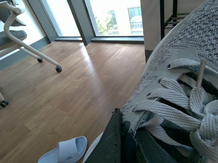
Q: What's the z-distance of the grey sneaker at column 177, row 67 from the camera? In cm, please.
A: About 9.7cm
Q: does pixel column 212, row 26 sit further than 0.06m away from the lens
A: Yes
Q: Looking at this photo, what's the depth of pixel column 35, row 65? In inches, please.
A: About 66.4in
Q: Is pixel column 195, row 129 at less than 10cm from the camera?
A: Yes
